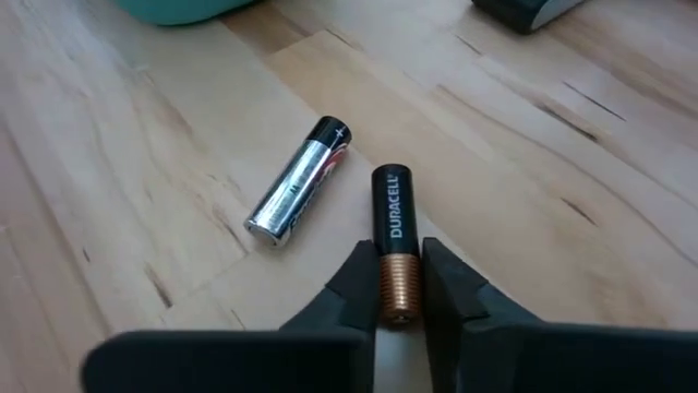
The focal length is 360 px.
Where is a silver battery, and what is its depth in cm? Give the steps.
Pixel: (297, 179)
Endpoints: (286, 169), (317, 190)
Size in pixels = √((317 − 286)² + (190 − 169)²) = 37 px
Actual size ≈ 1.2 cm
Depth = focal length × actual size / size in pixels = 360 × 1.2 / 37 = 11.7 cm
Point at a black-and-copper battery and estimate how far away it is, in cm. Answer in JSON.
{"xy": [394, 236], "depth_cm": 10.0}
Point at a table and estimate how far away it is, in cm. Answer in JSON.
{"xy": [567, 142], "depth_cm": 14.8}
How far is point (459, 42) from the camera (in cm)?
17.6
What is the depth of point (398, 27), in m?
0.178
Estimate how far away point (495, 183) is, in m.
0.136
